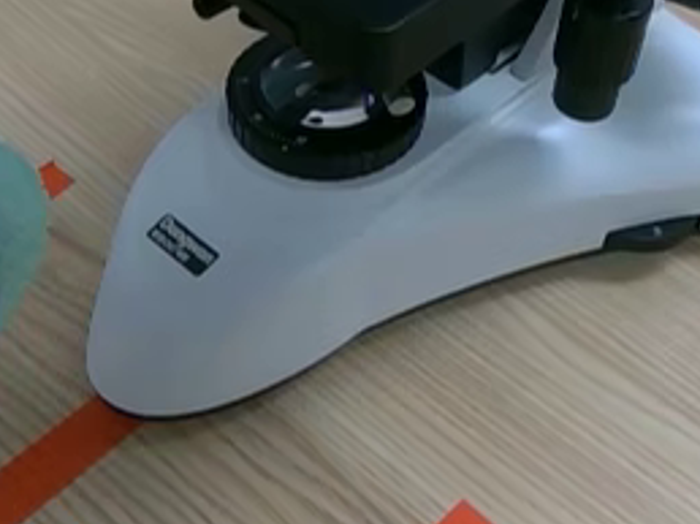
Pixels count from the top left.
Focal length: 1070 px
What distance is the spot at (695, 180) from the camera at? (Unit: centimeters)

I'd estimate 38.9cm.

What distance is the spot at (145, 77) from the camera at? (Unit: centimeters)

I'd estimate 47.2cm.

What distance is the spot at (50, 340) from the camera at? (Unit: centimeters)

I'd estimate 38.8cm.

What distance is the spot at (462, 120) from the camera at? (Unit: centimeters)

I'd estimate 35.8cm.

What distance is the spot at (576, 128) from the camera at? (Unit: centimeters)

I'd estimate 37.5cm.

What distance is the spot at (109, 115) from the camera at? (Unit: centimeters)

I'd estimate 45.7cm.

